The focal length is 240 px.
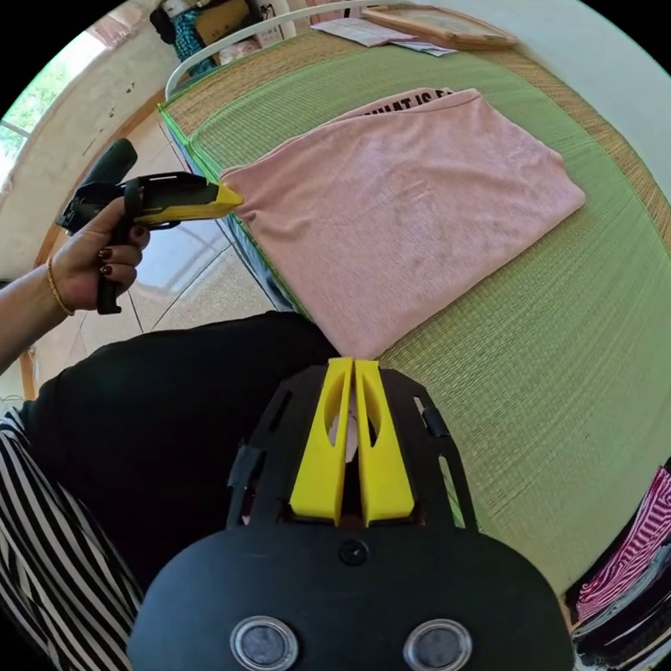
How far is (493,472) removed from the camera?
0.206 metres

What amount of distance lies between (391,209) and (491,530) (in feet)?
1.341

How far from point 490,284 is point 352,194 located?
7.45 inches

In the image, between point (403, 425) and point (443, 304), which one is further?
point (443, 304)

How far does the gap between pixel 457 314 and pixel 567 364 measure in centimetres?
16.8

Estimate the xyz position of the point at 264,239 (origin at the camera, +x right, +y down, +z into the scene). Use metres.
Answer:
(-0.082, -0.111, 0.263)

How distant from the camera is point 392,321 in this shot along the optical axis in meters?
0.229

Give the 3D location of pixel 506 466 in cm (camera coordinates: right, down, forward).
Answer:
(19.8, 14.6, 20.5)

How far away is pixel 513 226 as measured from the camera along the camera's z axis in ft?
0.752

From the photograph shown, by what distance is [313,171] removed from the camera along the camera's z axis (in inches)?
10.54

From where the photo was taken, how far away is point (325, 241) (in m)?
0.252

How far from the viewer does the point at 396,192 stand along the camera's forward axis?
0.824 feet

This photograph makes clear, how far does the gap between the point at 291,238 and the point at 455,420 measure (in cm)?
26.5

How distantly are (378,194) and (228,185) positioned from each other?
19.7 centimetres

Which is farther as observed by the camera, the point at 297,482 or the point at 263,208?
the point at 263,208

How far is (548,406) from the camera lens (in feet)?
0.678

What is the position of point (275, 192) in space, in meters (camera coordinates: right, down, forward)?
(-0.076, -0.179, 0.271)

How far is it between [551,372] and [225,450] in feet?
1.160

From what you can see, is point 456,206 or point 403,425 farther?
point 456,206

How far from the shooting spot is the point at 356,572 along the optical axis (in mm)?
34

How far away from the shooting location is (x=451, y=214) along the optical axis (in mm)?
240
